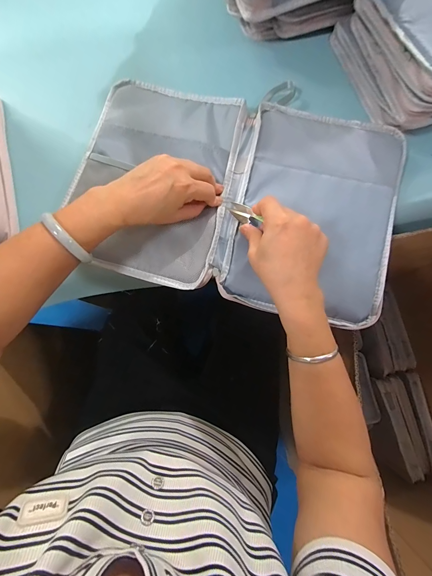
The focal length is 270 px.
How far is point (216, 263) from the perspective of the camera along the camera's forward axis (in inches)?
14.24

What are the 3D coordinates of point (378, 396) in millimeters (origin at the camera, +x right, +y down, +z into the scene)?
(499, 333, 816)

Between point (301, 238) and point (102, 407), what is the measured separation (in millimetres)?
455

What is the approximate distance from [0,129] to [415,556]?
1.11 meters

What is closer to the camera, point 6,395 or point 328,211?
point 328,211

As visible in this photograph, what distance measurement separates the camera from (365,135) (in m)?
0.37

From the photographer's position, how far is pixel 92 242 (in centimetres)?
29.3

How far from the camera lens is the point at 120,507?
0.23m

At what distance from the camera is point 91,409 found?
1.585 ft

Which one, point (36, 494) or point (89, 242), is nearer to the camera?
point (36, 494)

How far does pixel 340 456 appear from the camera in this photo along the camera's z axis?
0.27 meters

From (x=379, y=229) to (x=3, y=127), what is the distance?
0.56 meters

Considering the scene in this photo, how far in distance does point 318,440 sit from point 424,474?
0.74 meters

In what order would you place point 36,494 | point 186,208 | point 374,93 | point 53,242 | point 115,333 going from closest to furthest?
point 36,494, point 53,242, point 186,208, point 374,93, point 115,333

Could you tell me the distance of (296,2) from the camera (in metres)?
0.38

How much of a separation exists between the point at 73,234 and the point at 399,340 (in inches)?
36.58

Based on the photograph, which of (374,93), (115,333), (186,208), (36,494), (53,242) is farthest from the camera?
(115,333)

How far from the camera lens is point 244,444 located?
427 mm

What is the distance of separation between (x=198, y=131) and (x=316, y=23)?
269mm

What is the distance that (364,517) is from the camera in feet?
0.80

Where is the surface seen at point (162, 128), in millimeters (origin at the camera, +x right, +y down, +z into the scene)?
(-79, -234, 390)

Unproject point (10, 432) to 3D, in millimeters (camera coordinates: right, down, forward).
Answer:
(-322, 226, 417)
